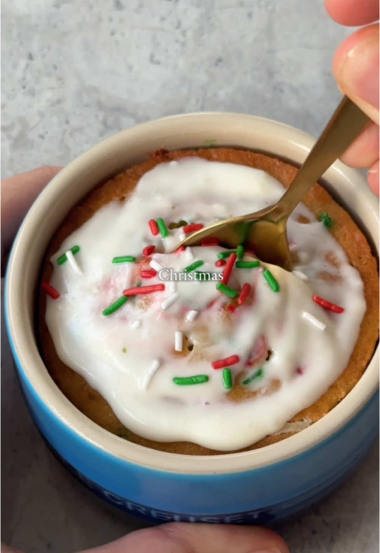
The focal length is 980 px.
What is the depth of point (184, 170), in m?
0.244
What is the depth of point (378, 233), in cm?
23.0
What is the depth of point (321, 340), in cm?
21.5
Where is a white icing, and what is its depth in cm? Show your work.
Pixel: (211, 333)
Edges: (52, 275), (353, 346)
Size in pixels = √((353 − 52)² + (346 − 275)²) = 309 px
True size ≈ 6.8 cm
Depth = focal length × true size / size in pixels = 980 × 6.8 / 309 = 21.6 cm
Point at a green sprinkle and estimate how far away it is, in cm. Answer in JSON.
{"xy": [190, 380], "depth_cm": 20.9}
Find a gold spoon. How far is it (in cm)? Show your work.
Pixel: (278, 214)
Edges: (173, 250), (362, 112)
Size in pixels = √((362 − 173)² + (250 − 112)²) = 234 px
True size ≈ 5.4 cm
Depth = focal length × true size / size in pixels = 980 × 5.4 / 234 = 22.6 cm
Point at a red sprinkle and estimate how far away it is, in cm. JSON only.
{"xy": [143, 290], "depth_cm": 21.7}
